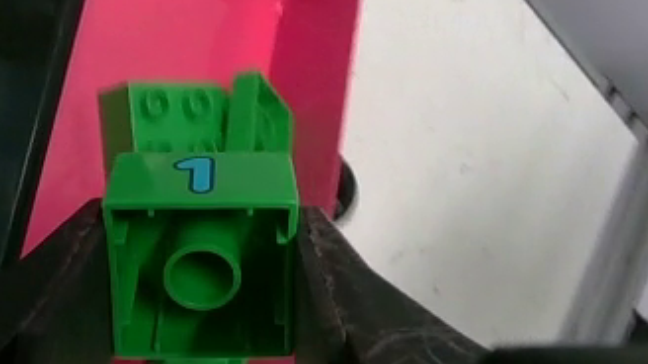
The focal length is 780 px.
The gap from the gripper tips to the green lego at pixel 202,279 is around 1.7 centimeters.
